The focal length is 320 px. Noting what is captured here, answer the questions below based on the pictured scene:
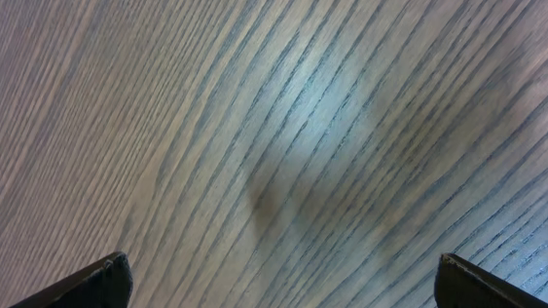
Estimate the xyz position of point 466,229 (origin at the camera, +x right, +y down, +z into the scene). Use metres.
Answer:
(0.092, 0.036, 0.147)

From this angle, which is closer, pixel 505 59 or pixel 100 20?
pixel 505 59

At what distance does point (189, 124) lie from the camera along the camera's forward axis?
7.26 inches

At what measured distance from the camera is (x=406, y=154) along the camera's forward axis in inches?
5.95

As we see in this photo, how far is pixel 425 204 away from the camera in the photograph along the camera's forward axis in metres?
0.151

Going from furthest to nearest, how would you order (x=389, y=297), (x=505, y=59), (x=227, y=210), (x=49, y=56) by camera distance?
1. (x=49, y=56)
2. (x=227, y=210)
3. (x=389, y=297)
4. (x=505, y=59)

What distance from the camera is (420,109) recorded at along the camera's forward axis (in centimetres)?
14.7

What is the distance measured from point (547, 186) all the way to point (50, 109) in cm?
28.6

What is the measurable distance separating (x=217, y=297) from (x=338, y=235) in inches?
3.38

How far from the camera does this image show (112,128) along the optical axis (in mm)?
201

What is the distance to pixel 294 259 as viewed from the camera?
0.175m

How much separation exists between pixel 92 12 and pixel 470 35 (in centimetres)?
21.0

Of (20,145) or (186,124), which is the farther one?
(20,145)

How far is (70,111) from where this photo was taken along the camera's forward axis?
20.9cm

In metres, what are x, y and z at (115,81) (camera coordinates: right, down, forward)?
(-0.098, -0.045, 0.196)

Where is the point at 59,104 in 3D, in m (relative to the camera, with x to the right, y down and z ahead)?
(-0.142, -0.033, 0.211)

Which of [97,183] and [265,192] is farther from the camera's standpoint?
[97,183]

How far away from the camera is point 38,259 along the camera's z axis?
234mm

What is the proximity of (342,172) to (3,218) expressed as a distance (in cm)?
25.4

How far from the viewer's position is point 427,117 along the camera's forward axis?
146 mm

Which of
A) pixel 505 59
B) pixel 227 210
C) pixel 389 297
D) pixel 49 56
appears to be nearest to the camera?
pixel 505 59

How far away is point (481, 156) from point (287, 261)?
111mm

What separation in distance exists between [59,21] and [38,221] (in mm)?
140
